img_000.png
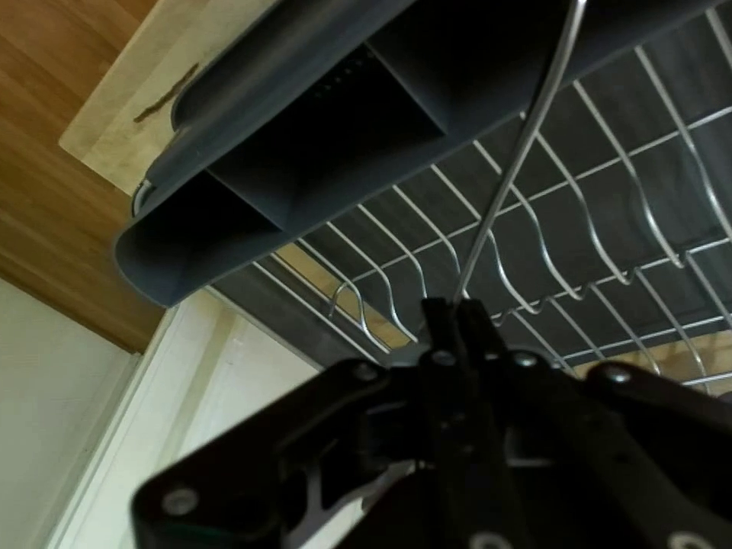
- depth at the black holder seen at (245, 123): 217 mm
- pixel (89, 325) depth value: 2621 mm
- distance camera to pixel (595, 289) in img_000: 395 mm
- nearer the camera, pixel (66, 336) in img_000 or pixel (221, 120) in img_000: pixel (221, 120) in img_000
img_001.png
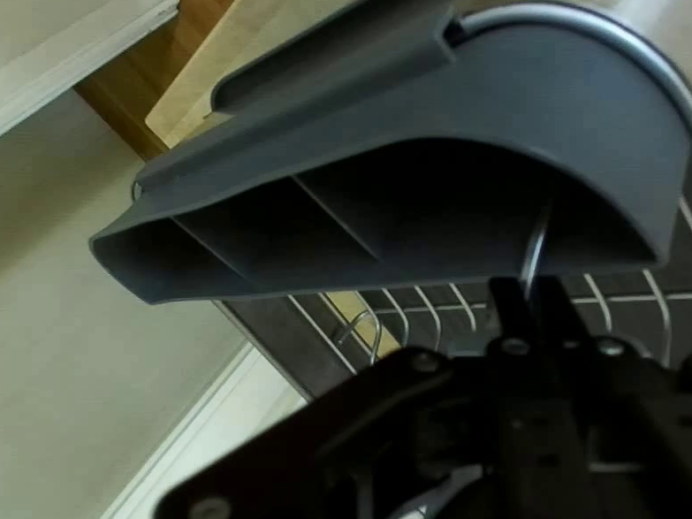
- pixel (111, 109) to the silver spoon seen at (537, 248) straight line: 2790 mm
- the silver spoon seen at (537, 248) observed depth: 164 mm
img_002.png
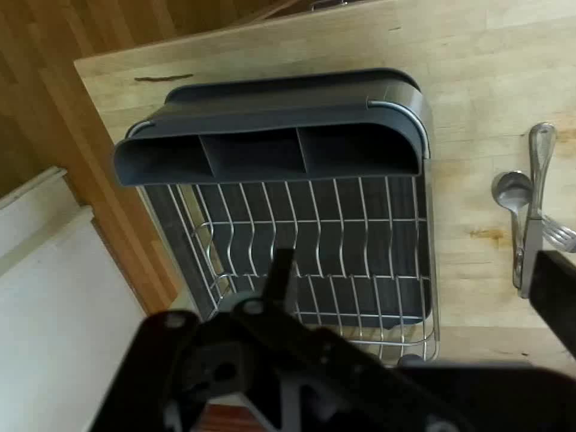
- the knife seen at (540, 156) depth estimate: 469 mm
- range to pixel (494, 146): 484 mm
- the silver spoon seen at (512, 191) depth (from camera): 485 mm
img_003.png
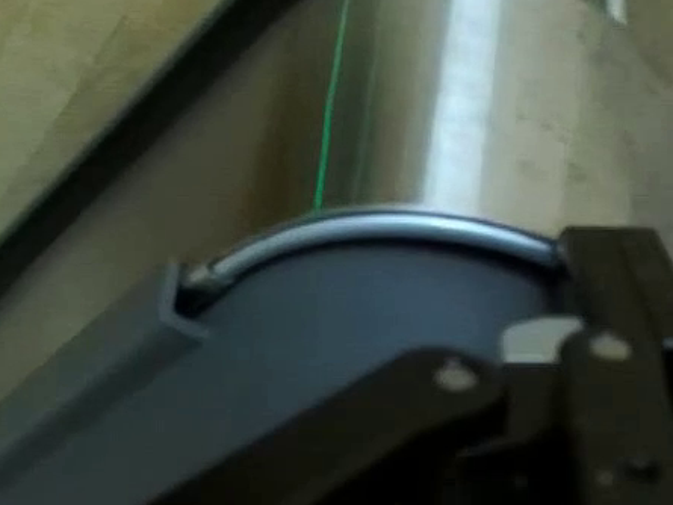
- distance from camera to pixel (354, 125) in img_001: 173 mm
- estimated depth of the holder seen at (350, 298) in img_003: 166 mm
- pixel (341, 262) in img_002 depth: 563 mm
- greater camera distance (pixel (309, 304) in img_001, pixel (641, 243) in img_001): pixel (309, 304) in img_001
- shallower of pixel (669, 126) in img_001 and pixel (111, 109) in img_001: pixel (669, 126) in img_001
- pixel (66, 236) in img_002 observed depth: 2094 mm
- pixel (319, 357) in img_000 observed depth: 427 mm
